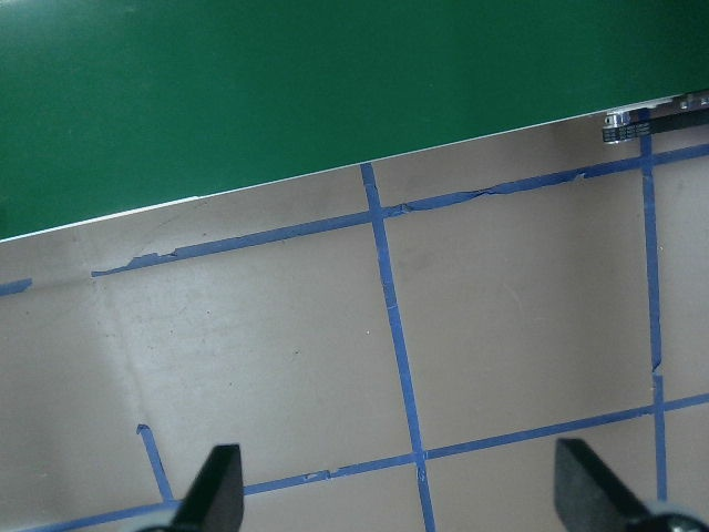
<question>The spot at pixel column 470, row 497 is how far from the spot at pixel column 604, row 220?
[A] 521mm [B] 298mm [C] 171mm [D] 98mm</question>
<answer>[B] 298mm</answer>
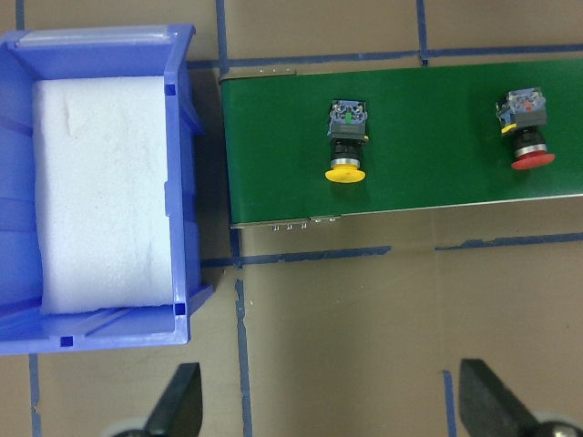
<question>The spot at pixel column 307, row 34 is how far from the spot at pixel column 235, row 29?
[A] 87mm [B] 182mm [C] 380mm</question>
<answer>[A] 87mm</answer>
